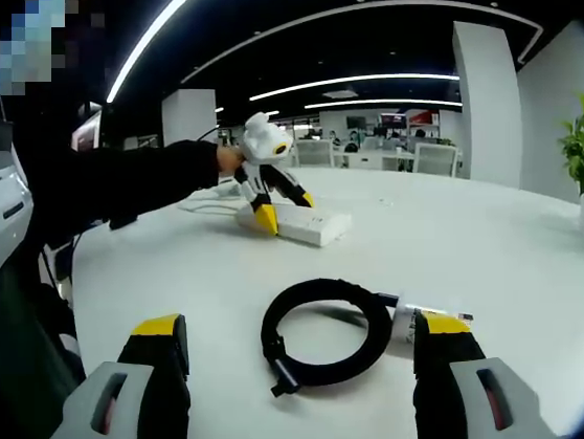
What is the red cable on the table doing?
The cable is black, and it's lying coiled.
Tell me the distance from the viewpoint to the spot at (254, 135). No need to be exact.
~35 centimeters.
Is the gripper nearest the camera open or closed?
It is open, with its two fingers spread wide apart.
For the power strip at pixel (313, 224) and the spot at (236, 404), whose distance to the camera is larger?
The power strip at pixel (313, 224).
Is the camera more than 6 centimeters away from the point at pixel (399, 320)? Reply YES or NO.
YES.
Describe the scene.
A large white table stands in an office with a dark ceiling and long strip lights. Someone in a dark sleeve is using a gripper with yellow tips at a long white block on the table, and other items lie closer to the camera. Desks and chairs can be seen in the background.
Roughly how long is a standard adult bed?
A standard adult bed is about two metres long.
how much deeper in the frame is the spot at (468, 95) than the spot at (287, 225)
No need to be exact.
~162 centimeters.
